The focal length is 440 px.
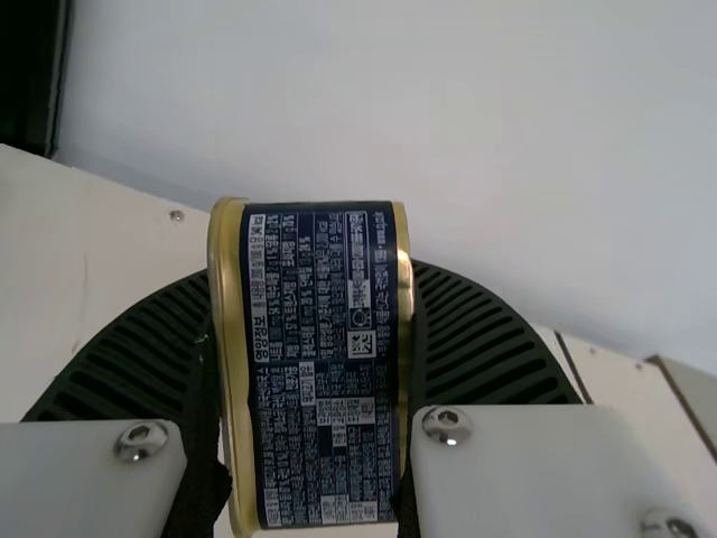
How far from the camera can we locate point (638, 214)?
0.580 m

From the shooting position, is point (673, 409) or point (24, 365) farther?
point (673, 409)

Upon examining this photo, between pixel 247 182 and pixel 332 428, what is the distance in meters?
0.443

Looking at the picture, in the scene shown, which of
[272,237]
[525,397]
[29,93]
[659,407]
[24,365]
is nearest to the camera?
[525,397]

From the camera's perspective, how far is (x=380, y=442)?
0.108m

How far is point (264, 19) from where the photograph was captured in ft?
1.261

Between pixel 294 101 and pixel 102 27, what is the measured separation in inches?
6.91

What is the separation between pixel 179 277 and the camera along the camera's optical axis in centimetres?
42.4

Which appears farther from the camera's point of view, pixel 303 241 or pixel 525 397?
pixel 303 241

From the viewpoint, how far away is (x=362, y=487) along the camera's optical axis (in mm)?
109

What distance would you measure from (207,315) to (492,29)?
1.391ft

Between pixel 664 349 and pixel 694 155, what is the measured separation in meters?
0.499

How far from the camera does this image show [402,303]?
104mm

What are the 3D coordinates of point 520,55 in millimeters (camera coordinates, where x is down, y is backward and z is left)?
(-207, -436, -162)

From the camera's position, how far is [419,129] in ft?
1.581

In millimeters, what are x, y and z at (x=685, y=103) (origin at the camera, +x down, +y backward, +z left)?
(-174, -477, -359)

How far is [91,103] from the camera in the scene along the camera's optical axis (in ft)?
1.391
